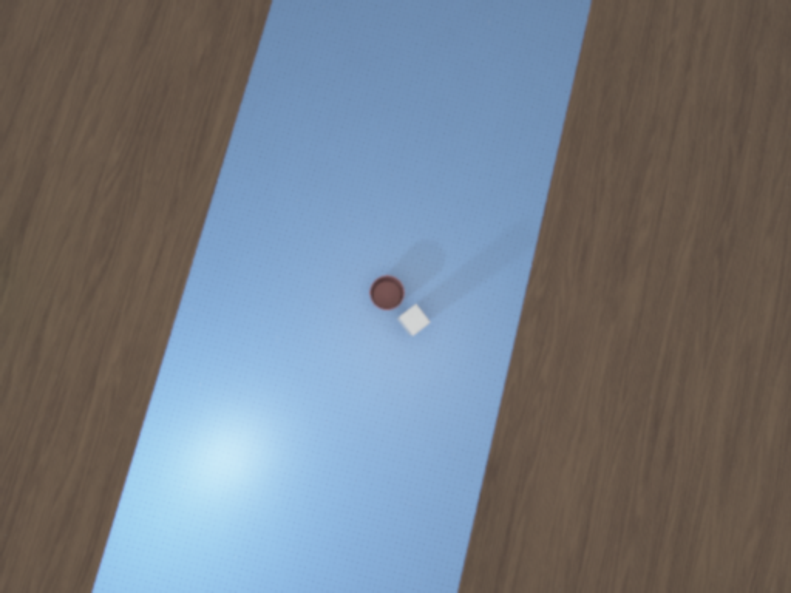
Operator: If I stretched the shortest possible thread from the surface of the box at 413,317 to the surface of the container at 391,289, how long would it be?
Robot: Approximately 17 mm
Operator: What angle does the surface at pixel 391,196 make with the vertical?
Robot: Approximately 90 degrees
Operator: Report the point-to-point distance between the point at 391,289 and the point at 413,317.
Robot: Approximately 136 mm
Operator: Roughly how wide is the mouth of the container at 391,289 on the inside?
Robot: Approximately 62 mm
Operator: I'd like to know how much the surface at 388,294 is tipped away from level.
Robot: Approximately 1 degree
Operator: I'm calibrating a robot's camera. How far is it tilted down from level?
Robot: Approximately 85 degrees
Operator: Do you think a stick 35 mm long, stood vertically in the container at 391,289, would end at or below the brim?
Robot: Yes
